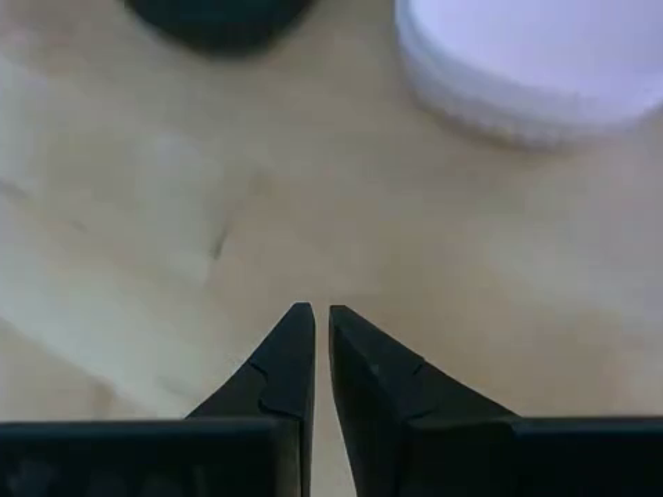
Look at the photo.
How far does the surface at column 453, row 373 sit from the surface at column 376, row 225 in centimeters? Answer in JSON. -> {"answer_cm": 4.8}
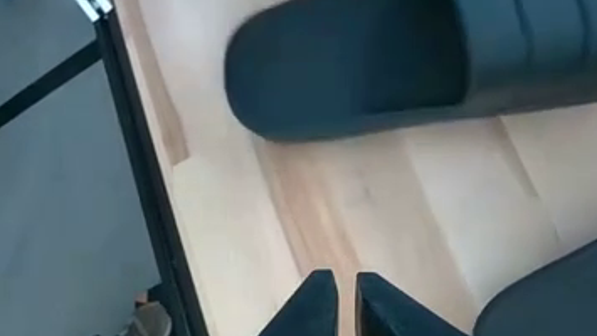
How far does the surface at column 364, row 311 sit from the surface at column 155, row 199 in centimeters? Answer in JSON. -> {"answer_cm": 26.6}
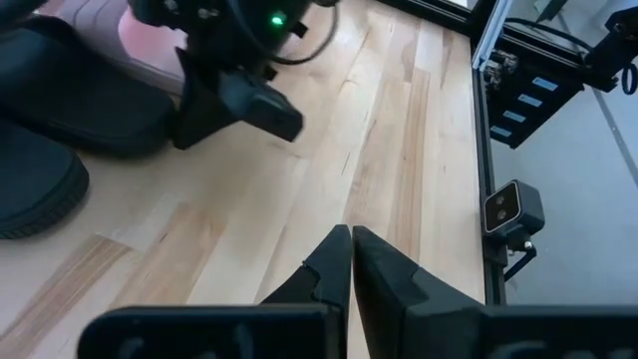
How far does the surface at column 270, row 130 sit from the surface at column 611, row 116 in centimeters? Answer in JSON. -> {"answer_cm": 318.8}
